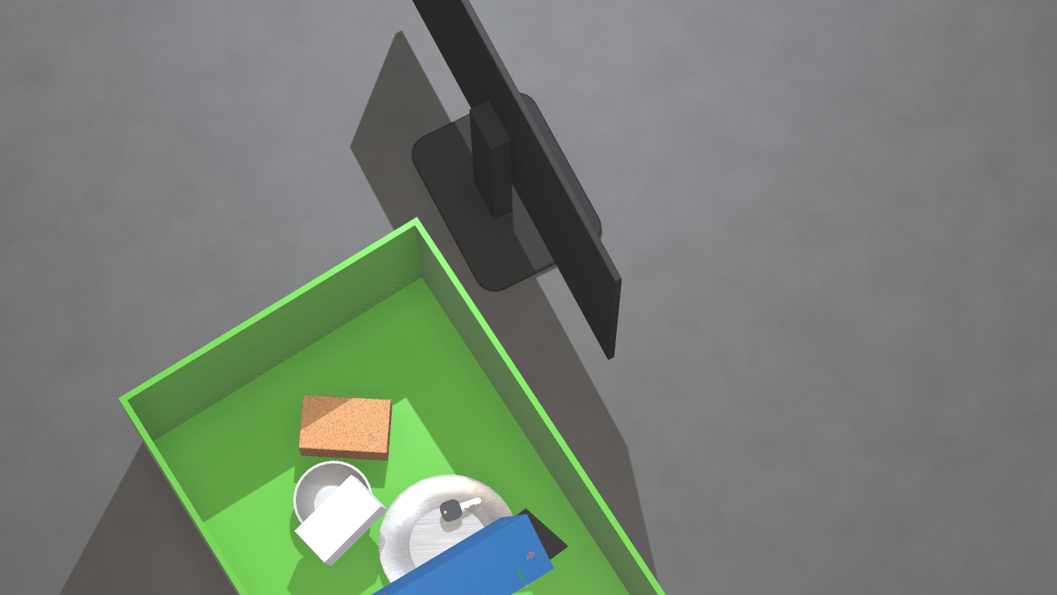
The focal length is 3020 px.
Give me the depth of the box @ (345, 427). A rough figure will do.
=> Roughly 360 centimeters.
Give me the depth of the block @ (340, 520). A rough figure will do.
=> Roughly 354 centimeters.
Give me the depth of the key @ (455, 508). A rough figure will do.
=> Roughly 360 centimeters.
